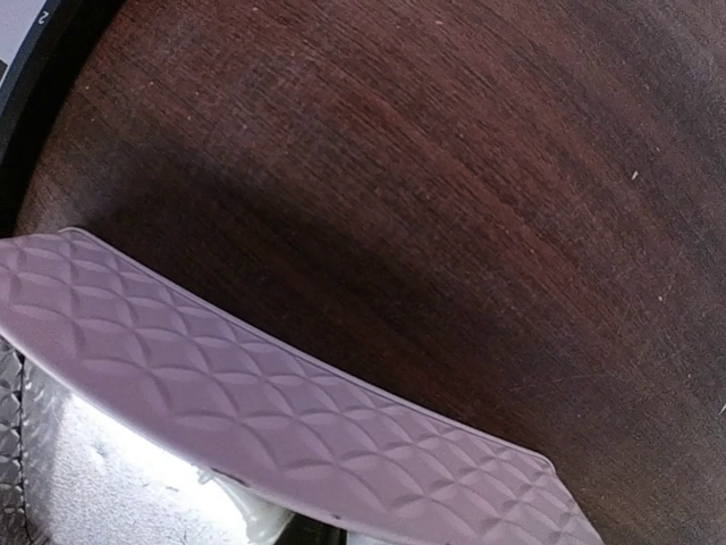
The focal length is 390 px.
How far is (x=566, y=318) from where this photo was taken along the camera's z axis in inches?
3.65

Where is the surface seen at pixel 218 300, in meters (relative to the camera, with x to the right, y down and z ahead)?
(-0.037, 0.008, 0.090)

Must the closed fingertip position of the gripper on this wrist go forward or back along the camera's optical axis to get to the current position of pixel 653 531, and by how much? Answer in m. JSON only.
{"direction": "forward", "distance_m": 0.019}

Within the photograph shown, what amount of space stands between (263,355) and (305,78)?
6.3cm

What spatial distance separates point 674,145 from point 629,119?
2.0 centimetres

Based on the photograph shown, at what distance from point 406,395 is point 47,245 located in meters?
0.092

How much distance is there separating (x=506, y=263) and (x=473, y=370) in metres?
0.028

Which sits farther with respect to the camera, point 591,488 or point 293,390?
point 591,488

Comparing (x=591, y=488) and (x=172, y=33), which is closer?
(x=172, y=33)

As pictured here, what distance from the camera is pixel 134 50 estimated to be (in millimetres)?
79

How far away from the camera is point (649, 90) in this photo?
8.3cm

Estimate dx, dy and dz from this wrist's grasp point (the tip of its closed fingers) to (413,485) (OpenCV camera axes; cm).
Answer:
(0.6, -1.8, -3.4)

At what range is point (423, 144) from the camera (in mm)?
85

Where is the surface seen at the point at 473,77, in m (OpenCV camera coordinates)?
(0.025, -0.046, 0.083)

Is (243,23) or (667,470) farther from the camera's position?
(667,470)

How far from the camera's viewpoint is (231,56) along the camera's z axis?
0.264ft

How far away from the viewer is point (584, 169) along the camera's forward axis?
0.087 m

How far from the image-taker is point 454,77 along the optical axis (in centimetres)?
8.3

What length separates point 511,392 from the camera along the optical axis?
96 mm

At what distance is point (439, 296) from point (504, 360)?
2.5cm

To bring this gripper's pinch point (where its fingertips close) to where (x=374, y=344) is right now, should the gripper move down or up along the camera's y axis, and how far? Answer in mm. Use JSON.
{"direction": "up", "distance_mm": 36}

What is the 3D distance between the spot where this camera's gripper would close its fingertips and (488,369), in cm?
4.1

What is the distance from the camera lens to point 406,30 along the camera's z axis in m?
0.081

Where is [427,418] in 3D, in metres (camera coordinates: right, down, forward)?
(0.014, 0.037, 0.090)

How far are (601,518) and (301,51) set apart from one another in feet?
0.596
